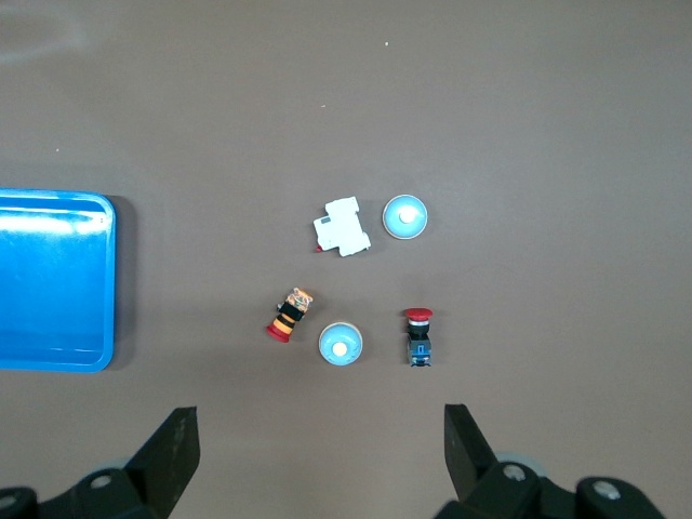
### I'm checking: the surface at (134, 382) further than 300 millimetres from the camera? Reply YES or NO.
YES

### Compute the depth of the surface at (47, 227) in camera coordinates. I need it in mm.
626 millimetres

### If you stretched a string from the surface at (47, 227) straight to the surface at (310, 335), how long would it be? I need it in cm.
43.1 centimetres

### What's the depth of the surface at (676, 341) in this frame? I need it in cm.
60.9 centimetres

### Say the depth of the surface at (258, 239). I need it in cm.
62.1 centimetres

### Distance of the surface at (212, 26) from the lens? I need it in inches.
24.0 inches

